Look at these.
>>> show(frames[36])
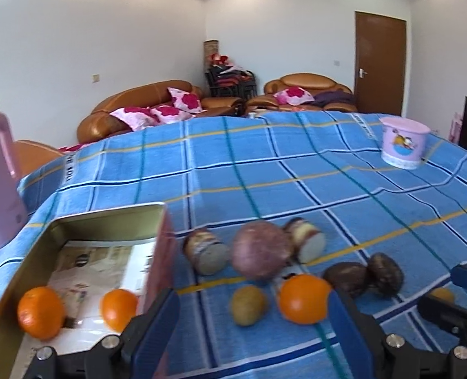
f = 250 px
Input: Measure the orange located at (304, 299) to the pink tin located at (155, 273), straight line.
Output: 10.4 centimeters
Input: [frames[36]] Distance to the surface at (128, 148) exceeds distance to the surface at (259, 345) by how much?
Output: 28.7 centimeters
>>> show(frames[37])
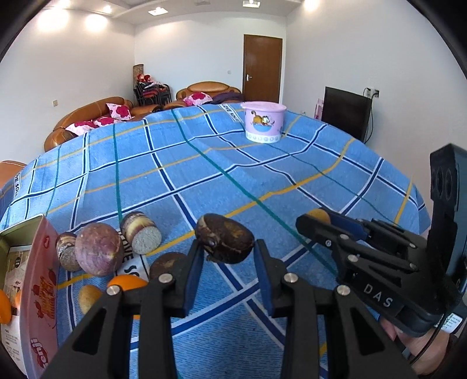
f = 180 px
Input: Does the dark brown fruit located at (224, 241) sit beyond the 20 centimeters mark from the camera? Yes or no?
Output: no
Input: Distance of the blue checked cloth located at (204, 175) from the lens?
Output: 26.2 centimeters
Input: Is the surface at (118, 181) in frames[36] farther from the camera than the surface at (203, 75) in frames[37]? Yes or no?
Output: no
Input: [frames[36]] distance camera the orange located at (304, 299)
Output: 14.7 centimeters
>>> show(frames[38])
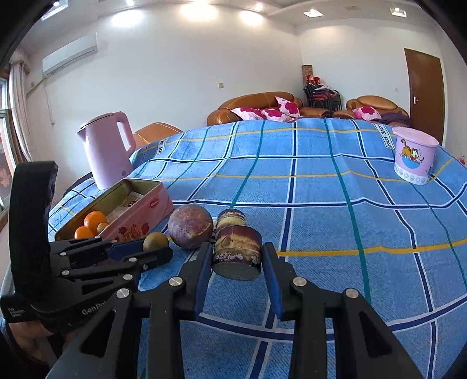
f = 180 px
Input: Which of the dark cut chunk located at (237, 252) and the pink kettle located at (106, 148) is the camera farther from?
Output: the pink kettle
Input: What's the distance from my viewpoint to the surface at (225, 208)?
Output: 24.5 centimeters
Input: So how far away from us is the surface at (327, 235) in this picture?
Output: 16.6 centimeters
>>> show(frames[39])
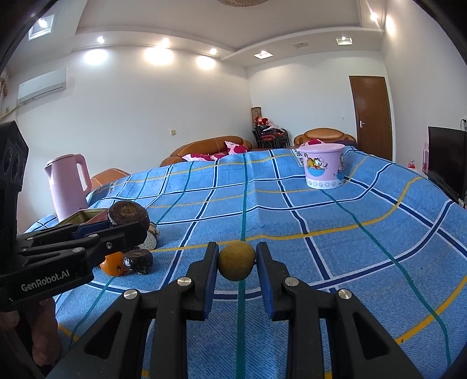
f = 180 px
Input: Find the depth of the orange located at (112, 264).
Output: 16.2 centimeters
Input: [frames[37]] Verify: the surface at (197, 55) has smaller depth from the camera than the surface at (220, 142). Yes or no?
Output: no
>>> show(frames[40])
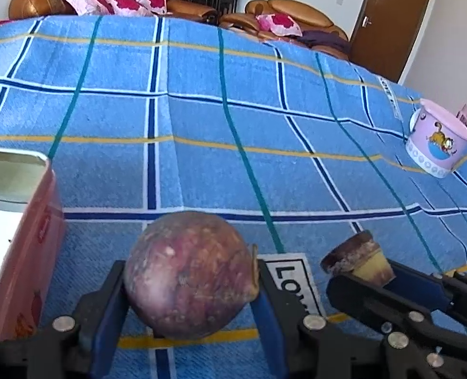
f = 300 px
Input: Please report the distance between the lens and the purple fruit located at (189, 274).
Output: 8.8 centimeters
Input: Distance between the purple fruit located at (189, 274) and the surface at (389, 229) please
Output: 20.6 centimeters
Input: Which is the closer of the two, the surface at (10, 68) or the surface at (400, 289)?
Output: the surface at (400, 289)
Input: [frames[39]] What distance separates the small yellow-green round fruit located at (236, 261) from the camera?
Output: 10.4 centimeters
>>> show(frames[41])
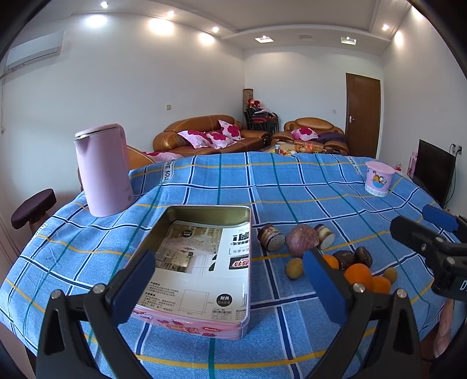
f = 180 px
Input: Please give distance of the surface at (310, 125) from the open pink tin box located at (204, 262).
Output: 395.7 centimeters
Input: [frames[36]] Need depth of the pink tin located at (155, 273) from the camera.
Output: 16.2 centimeters
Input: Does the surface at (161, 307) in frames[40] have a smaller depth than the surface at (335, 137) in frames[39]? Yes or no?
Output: yes
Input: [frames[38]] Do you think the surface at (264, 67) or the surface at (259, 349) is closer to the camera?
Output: the surface at (259, 349)
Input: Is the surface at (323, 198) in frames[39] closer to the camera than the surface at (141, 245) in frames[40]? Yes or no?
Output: no
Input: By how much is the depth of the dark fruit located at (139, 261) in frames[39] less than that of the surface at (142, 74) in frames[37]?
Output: 275.7 centimeters
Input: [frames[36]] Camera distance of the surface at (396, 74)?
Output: 320.9 centimeters
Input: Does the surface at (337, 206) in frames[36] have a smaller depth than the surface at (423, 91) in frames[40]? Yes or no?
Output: yes
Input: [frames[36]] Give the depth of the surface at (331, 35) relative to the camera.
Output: 334.4 centimeters
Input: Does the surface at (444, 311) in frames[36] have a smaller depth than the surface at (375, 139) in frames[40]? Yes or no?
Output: yes
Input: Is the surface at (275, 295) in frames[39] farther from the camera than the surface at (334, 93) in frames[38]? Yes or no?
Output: no
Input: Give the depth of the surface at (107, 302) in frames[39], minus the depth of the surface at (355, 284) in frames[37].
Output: 5.8 centimeters
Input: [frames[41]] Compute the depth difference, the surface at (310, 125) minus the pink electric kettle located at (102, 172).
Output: 300.4 centimeters
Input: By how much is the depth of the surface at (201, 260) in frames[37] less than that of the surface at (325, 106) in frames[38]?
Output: 292.2 centimeters
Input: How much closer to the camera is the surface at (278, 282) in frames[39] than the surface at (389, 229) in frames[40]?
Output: 14.9 centimeters
